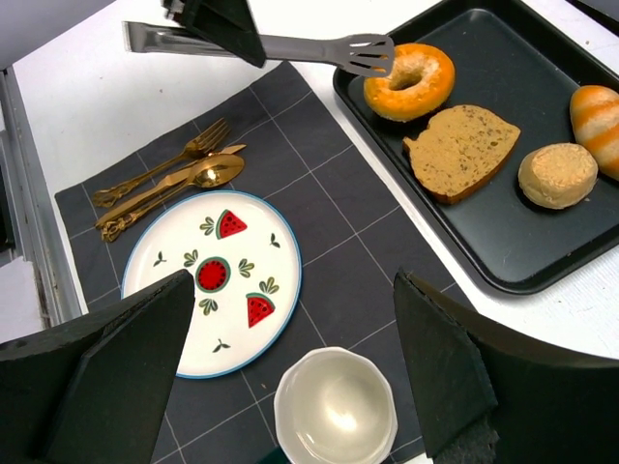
(1) Right or left: which way to slide the gripper toward the plate located at (226, 236)?
Solution: Left
(2) What distance along the pointing axis separates the jaws from the bread located at (467, 142)?
Solution: 24.6 centimeters
(3) In the direction the gripper is pointing, how far off is the plate located at (226, 236)?
Solution: 19.2 centimeters
(4) To grab the bread located at (467, 142), do I steer left or right?
Solution: Right
(5) How much does the wrist need to advance for the fingertips to be even with the tray located at (520, 70)?
Solution: 34.4 centimeters
(6) You're trying to reach the tray located at (520, 70). Move left or right?
Solution: Right
